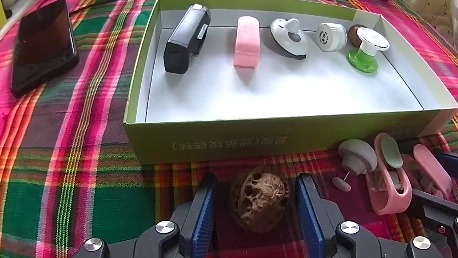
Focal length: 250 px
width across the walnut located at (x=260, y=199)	3 cm.
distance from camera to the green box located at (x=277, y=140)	13 cm.
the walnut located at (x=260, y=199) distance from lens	10 cm.
